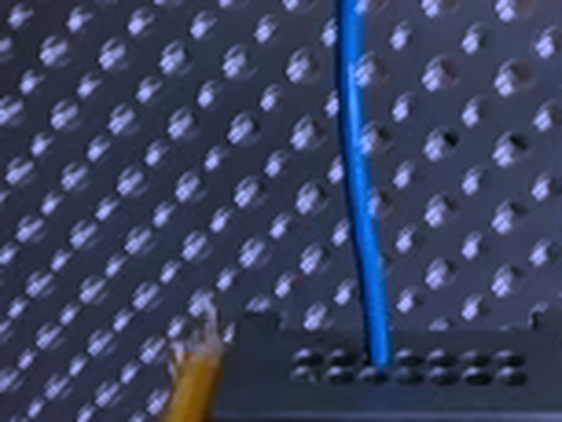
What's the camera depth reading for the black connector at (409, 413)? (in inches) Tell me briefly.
The camera sees the black connector at (409, 413) at a depth of 4.3 inches.
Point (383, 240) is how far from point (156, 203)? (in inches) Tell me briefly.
The estimated distance from point (383, 240) to point (156, 203) is 2.9 inches.
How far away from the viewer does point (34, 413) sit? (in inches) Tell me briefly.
The distance from the camera to point (34, 413) is 16.1 inches.
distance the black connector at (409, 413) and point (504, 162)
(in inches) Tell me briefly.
The direct distance between the black connector at (409, 413) and point (504, 162) works out to 7.9 inches.
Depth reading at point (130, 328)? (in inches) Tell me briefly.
Looking through the camera, point (130, 328) is about 14.8 inches away.
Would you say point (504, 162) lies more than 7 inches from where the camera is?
Yep
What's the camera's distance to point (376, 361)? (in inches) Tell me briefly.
The distance between the lens and point (376, 361) is 4.6 inches.
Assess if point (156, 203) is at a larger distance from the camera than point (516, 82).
Yep
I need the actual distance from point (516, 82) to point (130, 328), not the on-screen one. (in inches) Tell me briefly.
A string stretched from point (516, 82) to point (130, 328) would measure 6.2 inches.
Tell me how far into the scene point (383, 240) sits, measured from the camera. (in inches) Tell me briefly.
From the lens, point (383, 240) is about 12.8 inches away.
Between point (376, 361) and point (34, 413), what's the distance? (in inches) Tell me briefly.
A straight line from point (376, 361) to point (34, 413) would be 12.3 inches long.
